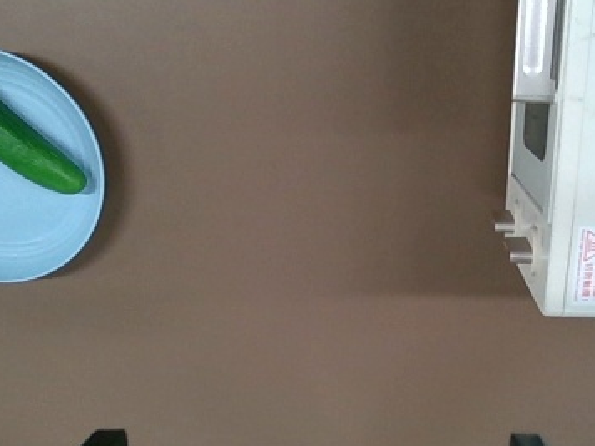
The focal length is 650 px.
i need the depth for the spot at pixel x=440, y=59
No need to be exact.
57 centimeters, roughly.
i need the depth for the spot at pixel x=500, y=84
No need to be exact.
57 centimeters, roughly.
i need the depth for the spot at pixel x=87, y=134
No need to be exact.
62 centimeters, roughly.
i need the depth for the spot at pixel x=443, y=293
No need to be exact.
64 centimeters, roughly.
